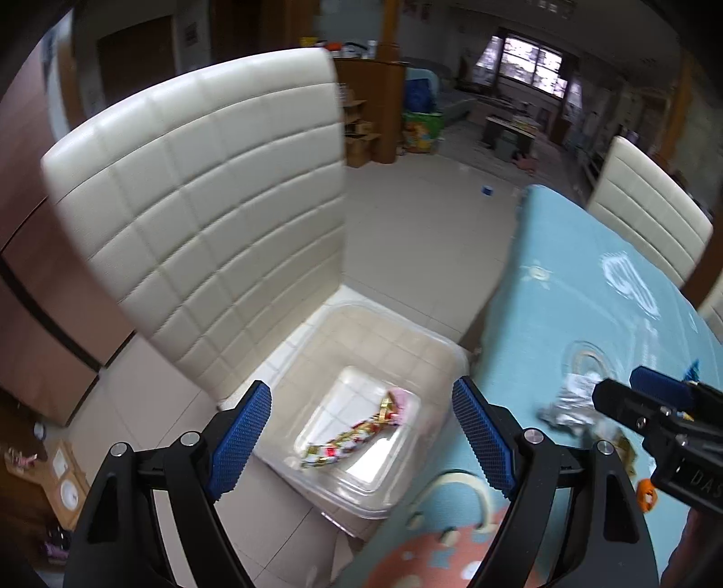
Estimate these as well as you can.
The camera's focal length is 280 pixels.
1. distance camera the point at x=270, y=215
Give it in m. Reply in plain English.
The point at x=270, y=215 is at a depth of 0.358 meters.
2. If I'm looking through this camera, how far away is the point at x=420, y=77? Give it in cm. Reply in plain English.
The distance between the lens and the point at x=420, y=77 is 184.7 centimeters.
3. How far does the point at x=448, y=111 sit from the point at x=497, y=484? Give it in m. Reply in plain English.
The Euclidean distance from the point at x=497, y=484 to the point at x=448, y=111 measures 3.655 meters.
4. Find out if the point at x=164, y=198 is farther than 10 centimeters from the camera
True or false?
true
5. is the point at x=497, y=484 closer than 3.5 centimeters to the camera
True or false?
false
